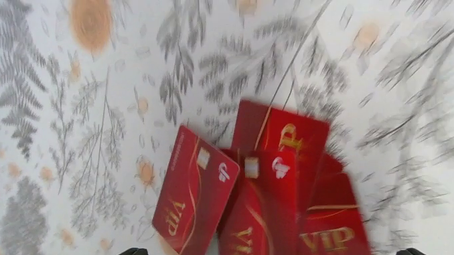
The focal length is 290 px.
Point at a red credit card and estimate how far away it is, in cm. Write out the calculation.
Location: (334, 249)
Endpoints: (301, 226), (362, 221)
Size in the image = sqrt((362 - 301)^2 + (226 - 221)^2) = 61 px
True size: about 3.3 cm
Depth = focal length * true size / size in the image = 290 * 3.3 / 61 = 15.7 cm
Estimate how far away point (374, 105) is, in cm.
13.6
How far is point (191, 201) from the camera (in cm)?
18.7
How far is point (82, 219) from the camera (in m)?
0.255
